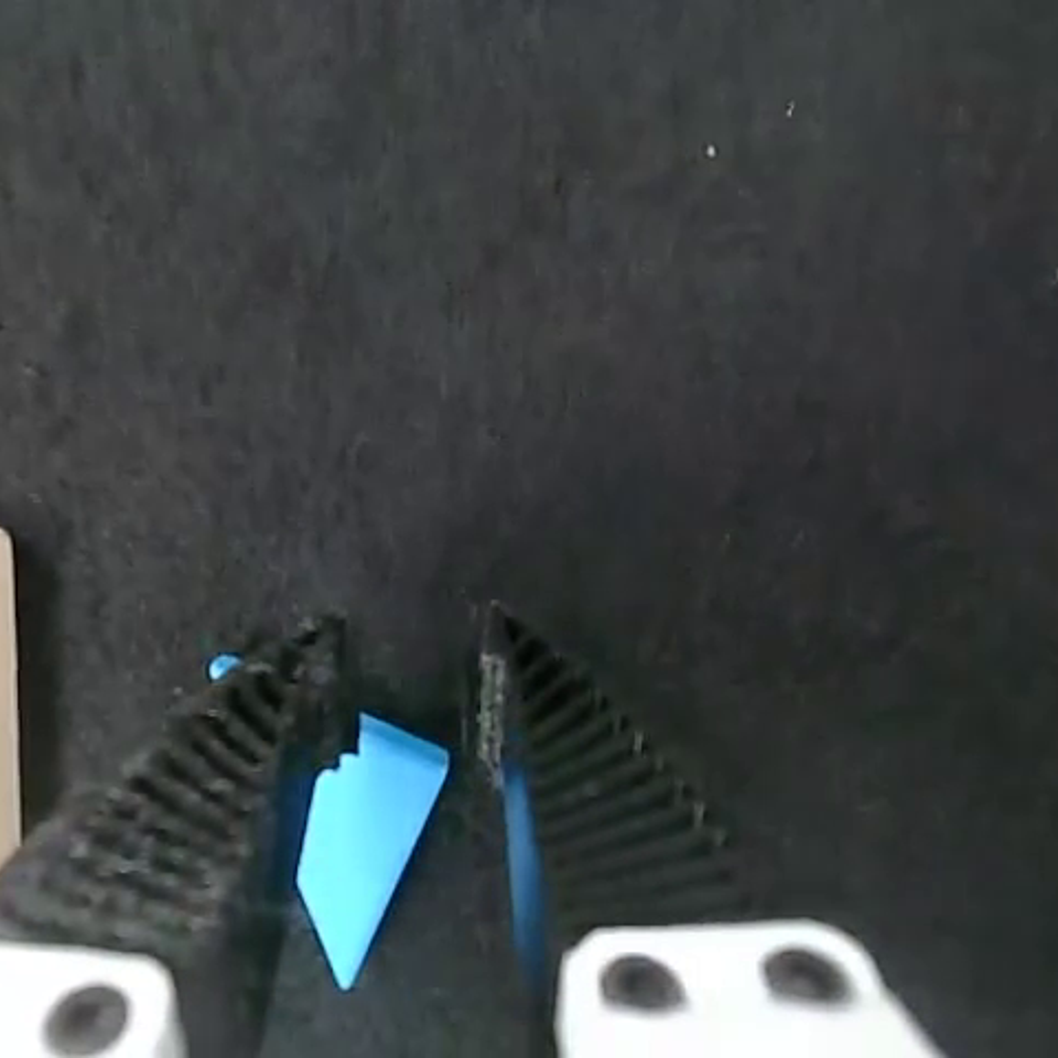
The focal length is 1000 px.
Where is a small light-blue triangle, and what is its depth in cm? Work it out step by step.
Position in the image: (360, 838)
Edge pixels: (313, 929), (404, 730)
Apparent size = sqrt((404 - 313)**2 + (929 - 730)**2) = 219 px
Real size ~ 2.9 cm
Depth = focal length * real size / apparent size = 1000 * 2.9 / 219 = 13.2 cm
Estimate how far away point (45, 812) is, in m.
0.143
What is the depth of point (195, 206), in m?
0.135
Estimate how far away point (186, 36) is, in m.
0.133
